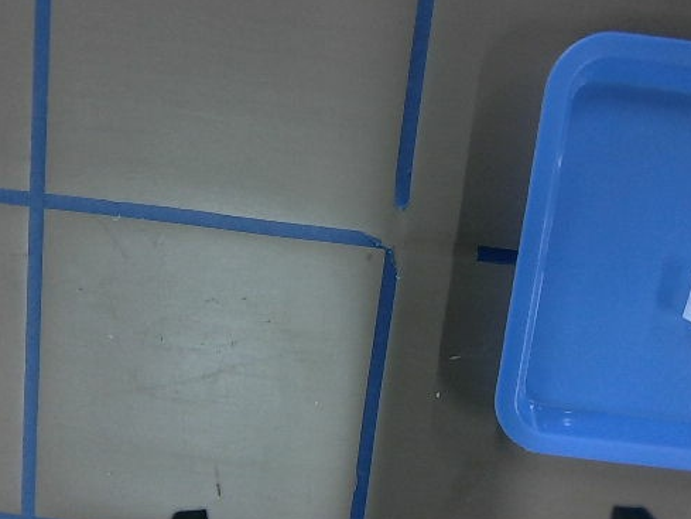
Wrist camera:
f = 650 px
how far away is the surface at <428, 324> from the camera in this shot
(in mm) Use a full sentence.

Relative to the camera, the surface at <428, 324> sits at a depth of 448 millimeters.

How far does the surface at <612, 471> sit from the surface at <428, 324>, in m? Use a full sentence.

Measured point to point, the surface at <428, 324> and the surface at <612, 471> are 0.171 meters apart.

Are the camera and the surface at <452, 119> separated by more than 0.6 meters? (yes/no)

no

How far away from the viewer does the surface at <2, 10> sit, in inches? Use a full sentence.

The camera is separated from the surface at <2, 10> by 16.9 inches.

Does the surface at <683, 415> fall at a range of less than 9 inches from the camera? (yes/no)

no

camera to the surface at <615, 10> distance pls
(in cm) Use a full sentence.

The distance from the camera to the surface at <615, 10> is 40.9 centimeters.

